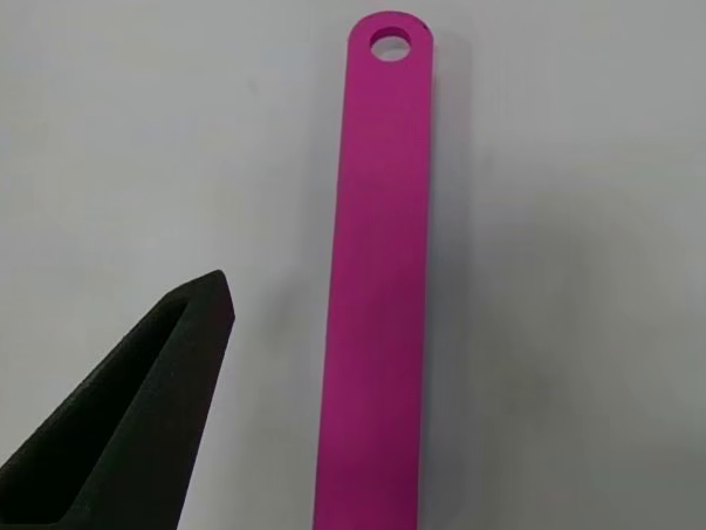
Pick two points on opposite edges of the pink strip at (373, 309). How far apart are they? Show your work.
Physical span ≈ 1.9 cm
Edge pixels: (329, 307), (424, 313)
Apparent span = √((424 - 329)² + (313 - 307)²) = 95 px
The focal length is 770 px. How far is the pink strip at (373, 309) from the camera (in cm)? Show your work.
Distance from the camera = focal length × physical span / apparent span = 770 × 1.9 / 95 = 15.4 cm
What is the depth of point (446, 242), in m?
0.17
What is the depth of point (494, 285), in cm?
17.3
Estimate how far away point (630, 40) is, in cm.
19.3
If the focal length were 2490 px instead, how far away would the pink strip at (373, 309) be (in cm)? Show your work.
Distance from the camera = focal length × physical span / apparent span = 2490 × 1.9 / 95 = 49.8 cm
